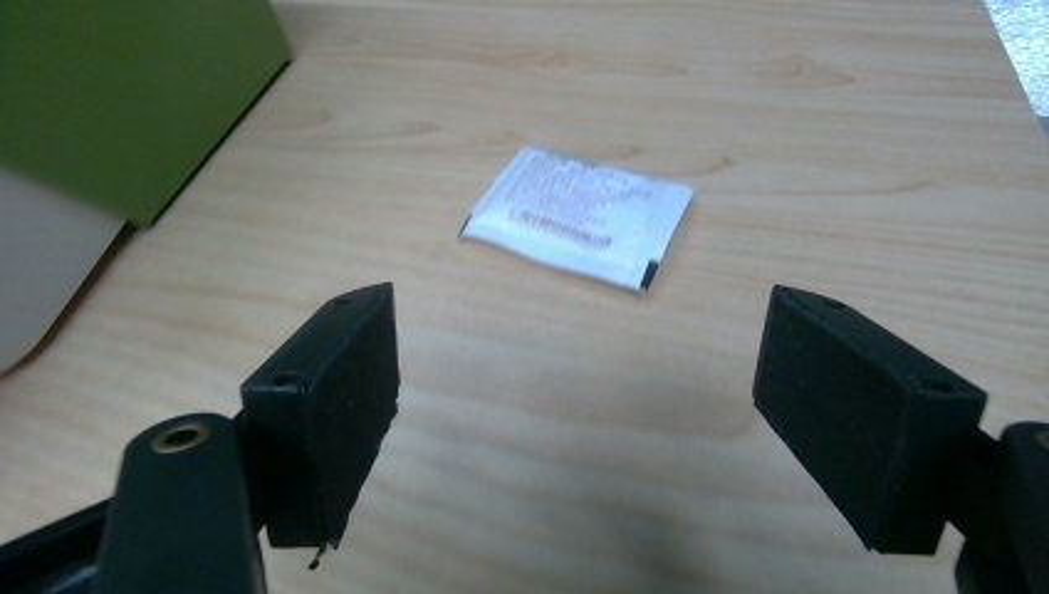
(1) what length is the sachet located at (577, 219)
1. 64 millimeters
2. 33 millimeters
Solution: 1
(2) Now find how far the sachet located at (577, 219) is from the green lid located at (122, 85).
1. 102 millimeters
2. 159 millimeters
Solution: 2
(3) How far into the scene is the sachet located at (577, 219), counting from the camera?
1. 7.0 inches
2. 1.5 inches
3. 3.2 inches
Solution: 1
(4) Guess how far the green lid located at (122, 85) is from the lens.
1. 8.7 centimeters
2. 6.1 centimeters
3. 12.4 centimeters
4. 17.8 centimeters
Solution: 4
